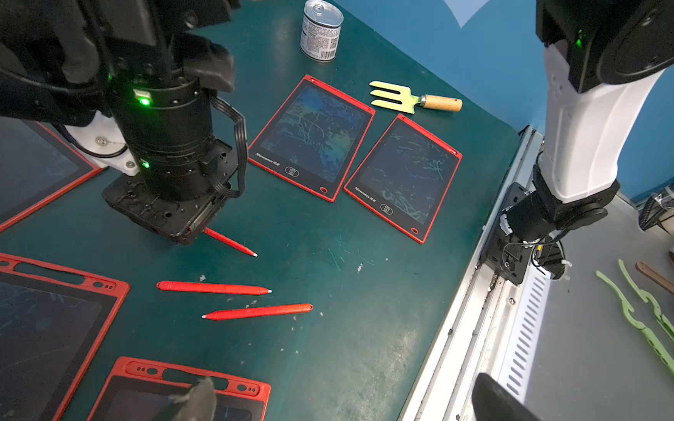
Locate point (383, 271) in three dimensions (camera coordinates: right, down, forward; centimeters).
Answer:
(6.3, 7.7, 33.9)

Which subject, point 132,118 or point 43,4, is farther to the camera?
point 132,118

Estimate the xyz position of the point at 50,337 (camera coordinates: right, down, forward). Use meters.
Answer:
(-0.254, 0.105, 0.228)

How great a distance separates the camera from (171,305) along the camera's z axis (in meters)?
0.264

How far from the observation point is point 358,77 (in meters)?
0.535

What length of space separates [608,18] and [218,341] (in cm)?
38.4

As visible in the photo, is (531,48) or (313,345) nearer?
(313,345)

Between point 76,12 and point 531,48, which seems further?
point 531,48

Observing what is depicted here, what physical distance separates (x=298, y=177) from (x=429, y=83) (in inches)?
15.81

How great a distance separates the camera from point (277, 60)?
1.631 ft

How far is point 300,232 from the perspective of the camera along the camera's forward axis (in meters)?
0.338

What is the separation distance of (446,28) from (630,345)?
2.085 ft

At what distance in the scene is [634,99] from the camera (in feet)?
0.678

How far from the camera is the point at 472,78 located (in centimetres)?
60.7

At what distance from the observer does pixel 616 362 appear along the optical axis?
35.6cm

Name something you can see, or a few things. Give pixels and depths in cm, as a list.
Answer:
- writing tablet (38, 329): 22.9 cm

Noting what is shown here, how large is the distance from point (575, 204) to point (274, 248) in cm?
37.7

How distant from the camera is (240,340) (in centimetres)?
26.2
